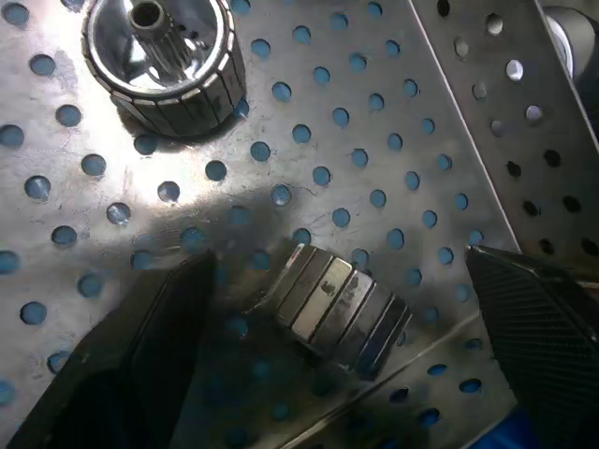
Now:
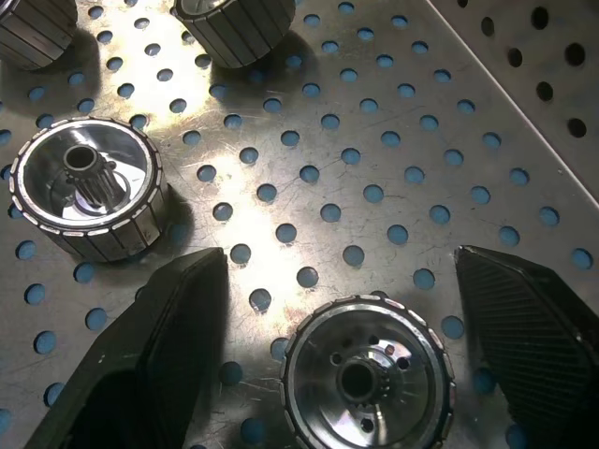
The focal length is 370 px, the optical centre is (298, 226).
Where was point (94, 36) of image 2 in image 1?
out of view
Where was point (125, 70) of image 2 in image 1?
out of view
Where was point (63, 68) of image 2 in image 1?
out of view
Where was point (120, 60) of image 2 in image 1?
out of view
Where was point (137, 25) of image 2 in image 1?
out of view
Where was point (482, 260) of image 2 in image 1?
on the gripper
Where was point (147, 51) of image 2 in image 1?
out of view
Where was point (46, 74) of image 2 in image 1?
out of view
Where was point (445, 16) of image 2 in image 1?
out of view
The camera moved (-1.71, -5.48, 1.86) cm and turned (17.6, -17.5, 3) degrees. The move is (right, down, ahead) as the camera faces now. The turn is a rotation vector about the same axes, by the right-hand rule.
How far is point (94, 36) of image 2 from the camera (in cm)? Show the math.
Match in image 1: out of view, so can't triangulate
Depth ≈ 14.6 cm
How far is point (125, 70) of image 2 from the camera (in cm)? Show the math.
Match in image 1: out of view, so can't triangulate
Depth ≈ 14.1 cm
